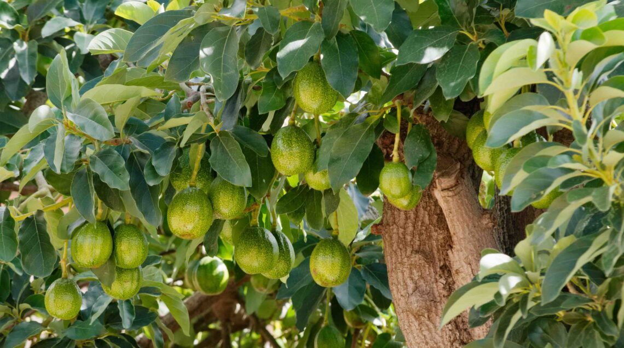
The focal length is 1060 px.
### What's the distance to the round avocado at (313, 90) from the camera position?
1.89 metres

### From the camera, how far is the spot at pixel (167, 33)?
1.83 metres

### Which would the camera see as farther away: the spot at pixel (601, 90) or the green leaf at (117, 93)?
the green leaf at (117, 93)

